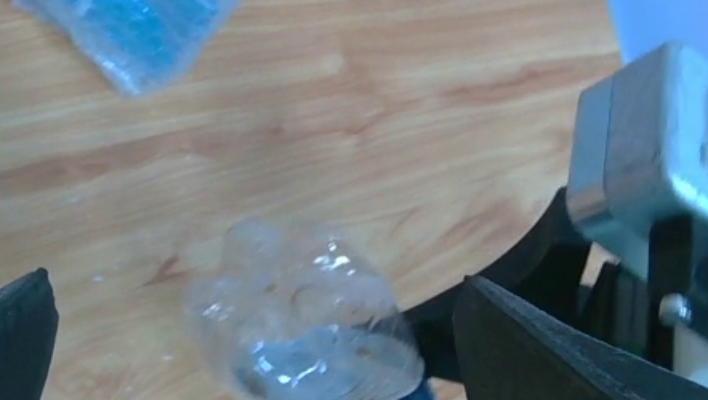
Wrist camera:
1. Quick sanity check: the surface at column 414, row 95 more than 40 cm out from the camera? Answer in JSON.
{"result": true}
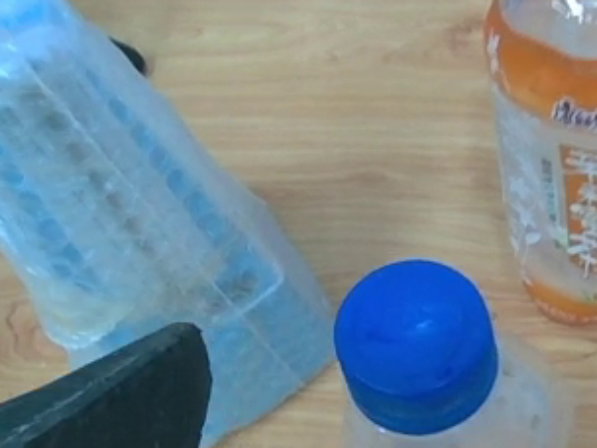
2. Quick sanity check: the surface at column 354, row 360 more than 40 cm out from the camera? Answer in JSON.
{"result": false}
